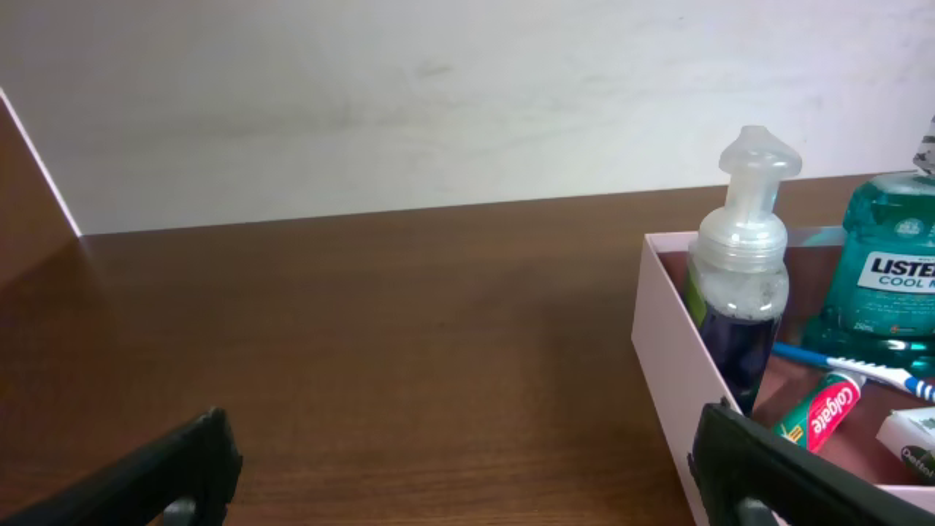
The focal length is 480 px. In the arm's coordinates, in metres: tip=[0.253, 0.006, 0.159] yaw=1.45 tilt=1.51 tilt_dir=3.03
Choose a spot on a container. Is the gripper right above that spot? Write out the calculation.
Container: at (665, 344)
Where the gripper would land: below the picture
Gap right in the picture ≈ 0.113 m
Gap up in the picture ≈ 0.164 m
Picture right, in the arm's axes = (cos(yaw), sin(yaw)) = (cos(1.45), sin(1.45)) = (0.121, 0.993)
Picture up, in the arm's axes = (-sin(yaw), cos(yaw)) = (-0.993, 0.121)
Move = gap right * picture right + gap up * picture up = 0.113 * (0.121, 0.993) + 0.164 * (-0.993, 0.121) = (-0.149, 0.132) m
Goal = tip + move = (0.253, 0.006) + (-0.149, 0.132) = (0.104, 0.138) m
Distance to move = sqrt((-0.149)^2 + 0.132^2) = 0.199 m
Lined up (within 0.02 m)? 0.199 >= 0.02, so no
